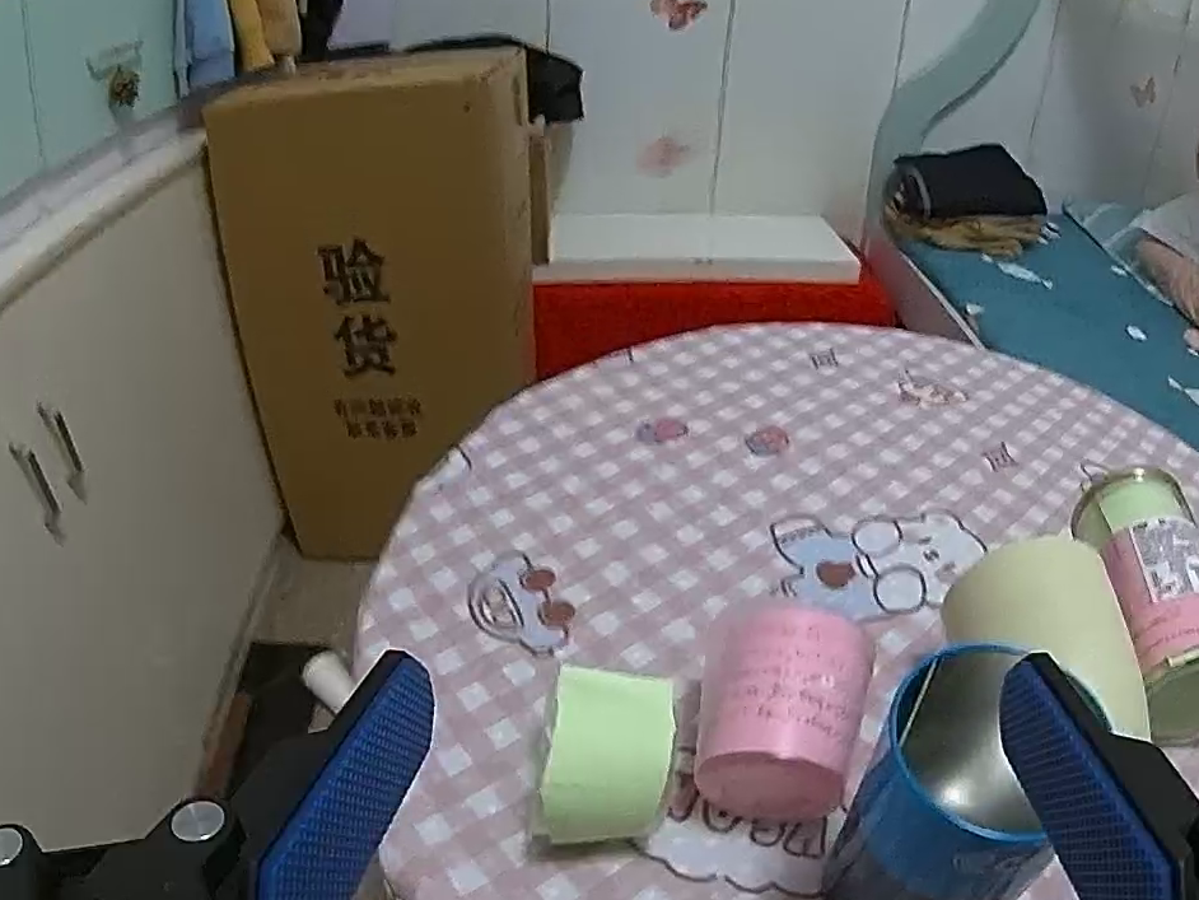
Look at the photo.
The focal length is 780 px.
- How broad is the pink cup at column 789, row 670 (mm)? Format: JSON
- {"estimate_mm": 58}
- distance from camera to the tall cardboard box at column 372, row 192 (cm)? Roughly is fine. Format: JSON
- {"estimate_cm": 95}
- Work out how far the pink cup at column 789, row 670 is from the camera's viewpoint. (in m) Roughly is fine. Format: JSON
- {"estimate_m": 0.27}
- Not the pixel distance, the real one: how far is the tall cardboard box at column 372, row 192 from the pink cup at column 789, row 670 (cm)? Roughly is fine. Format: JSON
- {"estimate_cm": 94}
